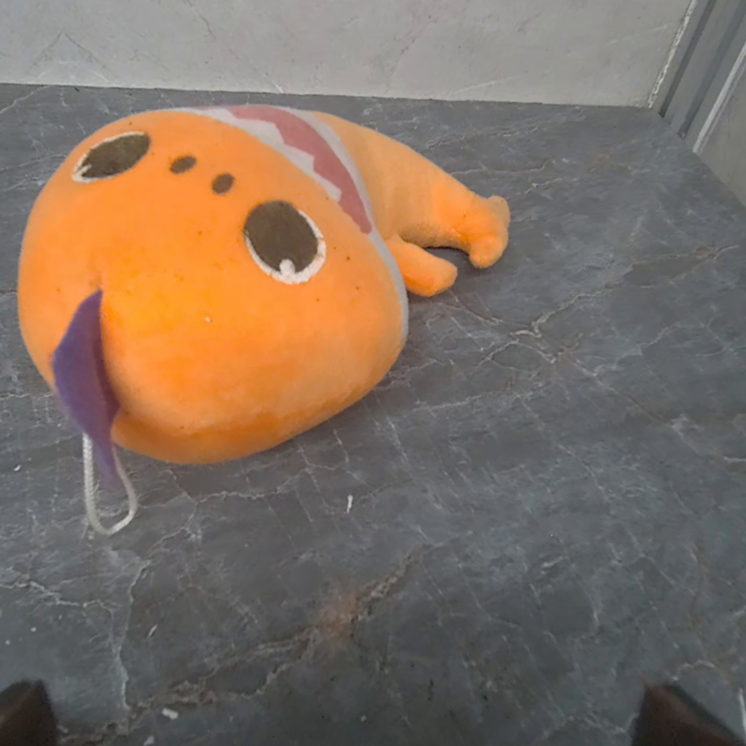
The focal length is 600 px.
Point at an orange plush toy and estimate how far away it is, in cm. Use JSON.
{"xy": [212, 294], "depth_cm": 14.7}
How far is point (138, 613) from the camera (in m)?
0.17
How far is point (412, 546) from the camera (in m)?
0.19
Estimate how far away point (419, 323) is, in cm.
26.0
